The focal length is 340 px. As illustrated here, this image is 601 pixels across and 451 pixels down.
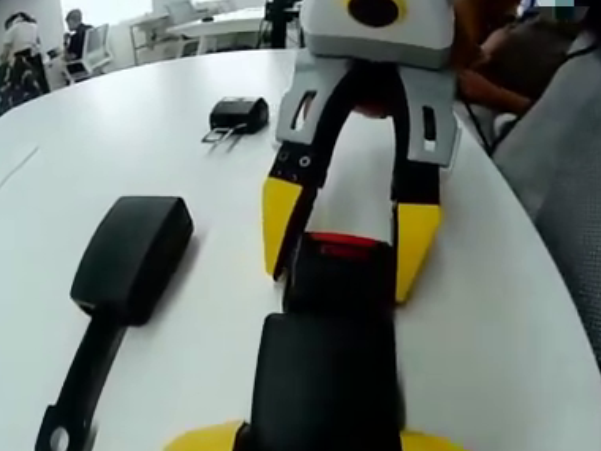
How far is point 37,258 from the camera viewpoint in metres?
0.194

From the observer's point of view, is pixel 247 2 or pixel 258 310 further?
pixel 247 2

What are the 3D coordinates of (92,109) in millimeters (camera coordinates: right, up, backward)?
(-339, 201, -453)

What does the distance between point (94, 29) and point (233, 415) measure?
4178mm

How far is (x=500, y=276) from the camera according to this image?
0.175 metres

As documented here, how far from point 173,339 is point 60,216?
17.6 centimetres

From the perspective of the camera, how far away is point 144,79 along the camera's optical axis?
555 mm

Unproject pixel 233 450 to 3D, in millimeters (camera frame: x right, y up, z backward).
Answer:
(-20, -63, -78)

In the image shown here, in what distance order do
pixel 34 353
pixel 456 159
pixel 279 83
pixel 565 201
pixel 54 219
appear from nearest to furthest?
pixel 34 353
pixel 565 201
pixel 54 219
pixel 456 159
pixel 279 83

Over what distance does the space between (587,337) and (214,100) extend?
17.69 inches

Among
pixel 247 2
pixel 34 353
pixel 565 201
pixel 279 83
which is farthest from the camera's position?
pixel 247 2

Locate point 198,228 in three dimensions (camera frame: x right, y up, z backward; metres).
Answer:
(-0.065, -0.001, -0.209)

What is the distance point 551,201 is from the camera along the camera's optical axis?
0.215 m

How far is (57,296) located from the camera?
167 mm

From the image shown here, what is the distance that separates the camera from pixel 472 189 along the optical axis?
24.4cm

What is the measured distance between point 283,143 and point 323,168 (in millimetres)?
26

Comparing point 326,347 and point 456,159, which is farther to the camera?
point 456,159

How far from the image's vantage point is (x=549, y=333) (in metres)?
0.142

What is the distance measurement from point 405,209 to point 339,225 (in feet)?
0.199

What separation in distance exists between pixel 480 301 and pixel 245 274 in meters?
0.129

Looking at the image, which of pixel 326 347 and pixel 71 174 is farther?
pixel 71 174

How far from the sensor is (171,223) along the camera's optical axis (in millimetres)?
173

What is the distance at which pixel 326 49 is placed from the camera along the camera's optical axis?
0.167 meters
